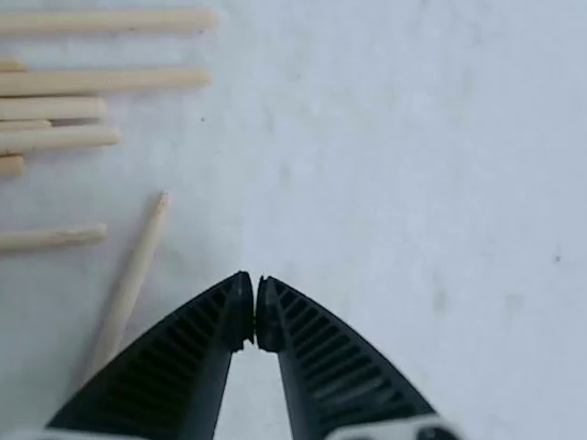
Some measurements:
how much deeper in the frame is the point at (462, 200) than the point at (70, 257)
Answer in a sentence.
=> The point at (462, 200) sits deeper in the scene than the point at (70, 257), by 5.6 cm.
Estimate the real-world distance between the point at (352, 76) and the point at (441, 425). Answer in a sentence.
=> The vector from the point at (352, 76) to the point at (441, 425) has a length of 13.7 cm.
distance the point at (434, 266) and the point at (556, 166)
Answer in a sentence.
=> The distance of the point at (434, 266) from the point at (556, 166) is about 8.0 cm.
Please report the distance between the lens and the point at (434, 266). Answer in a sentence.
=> The point at (434, 266) appears at a camera distance of 19.3 cm.
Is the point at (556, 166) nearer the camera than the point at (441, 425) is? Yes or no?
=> No.
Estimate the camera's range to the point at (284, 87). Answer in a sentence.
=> Along the camera's viewing axis, the point at (284, 87) is 17.4 cm out.
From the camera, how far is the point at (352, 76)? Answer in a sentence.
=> The camera sees the point at (352, 76) at a depth of 18.5 cm.
